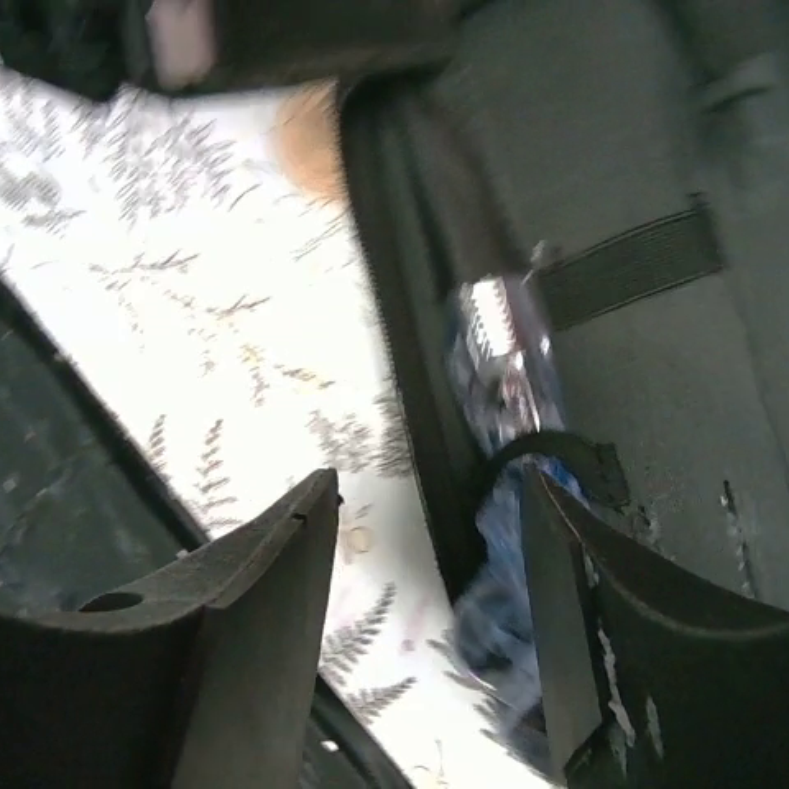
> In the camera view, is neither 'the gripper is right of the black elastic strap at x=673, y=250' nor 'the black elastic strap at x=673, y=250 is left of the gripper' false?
No.
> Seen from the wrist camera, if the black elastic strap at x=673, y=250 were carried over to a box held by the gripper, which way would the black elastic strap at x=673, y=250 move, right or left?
Left.
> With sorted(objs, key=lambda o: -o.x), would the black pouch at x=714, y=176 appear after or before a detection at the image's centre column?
Before.
